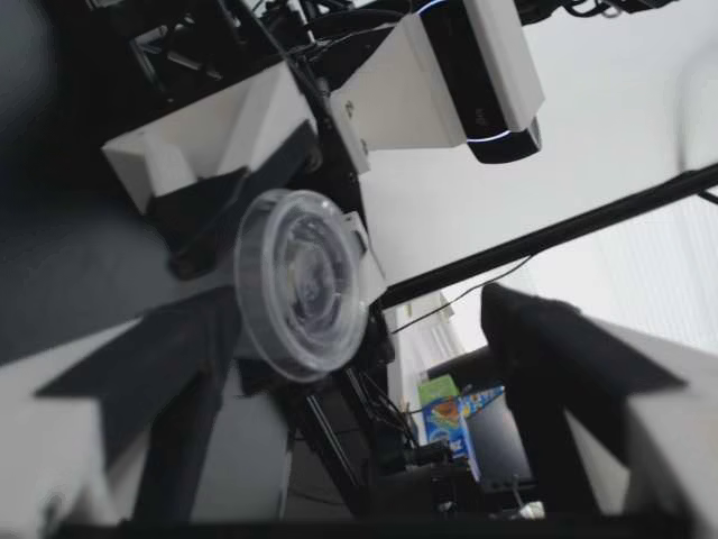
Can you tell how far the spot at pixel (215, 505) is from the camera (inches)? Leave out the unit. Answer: 19.2
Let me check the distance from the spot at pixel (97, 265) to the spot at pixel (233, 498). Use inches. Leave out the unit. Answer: 7.6
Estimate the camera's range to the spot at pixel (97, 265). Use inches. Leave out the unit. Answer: 18.1
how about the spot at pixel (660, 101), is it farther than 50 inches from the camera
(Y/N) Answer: N.
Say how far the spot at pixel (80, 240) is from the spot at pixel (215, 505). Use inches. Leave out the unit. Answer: 7.8
